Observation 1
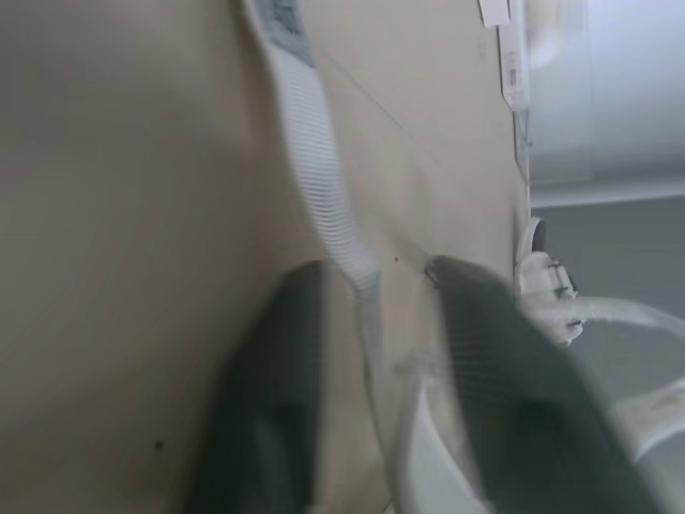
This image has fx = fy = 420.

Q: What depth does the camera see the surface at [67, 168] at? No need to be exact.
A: The camera is 6 cm from the surface at [67, 168].
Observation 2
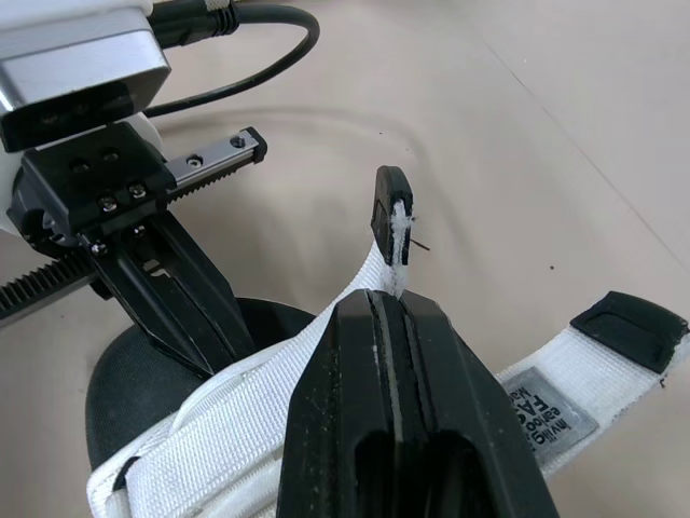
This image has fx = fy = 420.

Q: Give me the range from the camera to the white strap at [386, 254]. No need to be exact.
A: That's 9 cm.
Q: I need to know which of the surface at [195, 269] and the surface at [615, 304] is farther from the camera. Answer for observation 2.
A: The surface at [195, 269], by depth.
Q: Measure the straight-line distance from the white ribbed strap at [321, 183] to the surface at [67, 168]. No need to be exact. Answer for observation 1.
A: Best guess: 5 cm.
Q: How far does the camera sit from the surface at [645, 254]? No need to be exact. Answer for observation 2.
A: About 19 cm from the camera.
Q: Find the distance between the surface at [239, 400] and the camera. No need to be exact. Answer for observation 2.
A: I'd estimate 9 cm.
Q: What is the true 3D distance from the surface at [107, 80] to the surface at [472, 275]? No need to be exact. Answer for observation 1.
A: About 7 cm.
